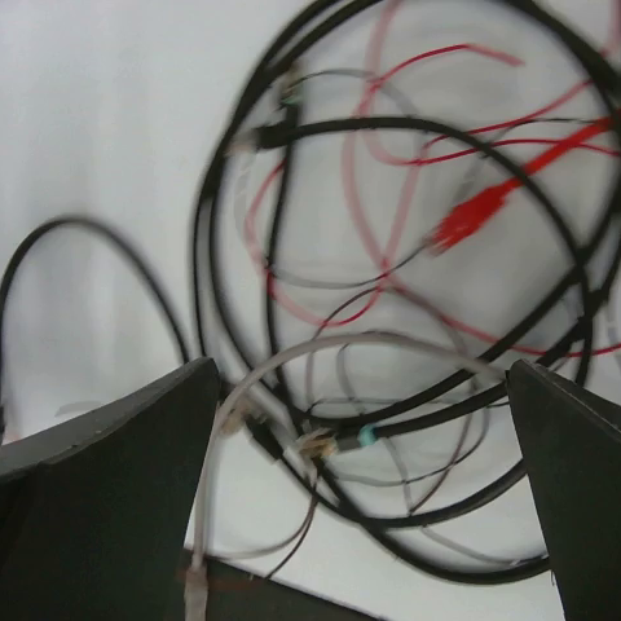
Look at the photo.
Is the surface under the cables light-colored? Yes, the surface under the cables is light-colored.
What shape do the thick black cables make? The thick black cables form rounded loops.
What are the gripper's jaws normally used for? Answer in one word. Grasping
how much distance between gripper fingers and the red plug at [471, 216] 12 centimetres
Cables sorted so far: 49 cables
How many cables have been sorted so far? 49 cables
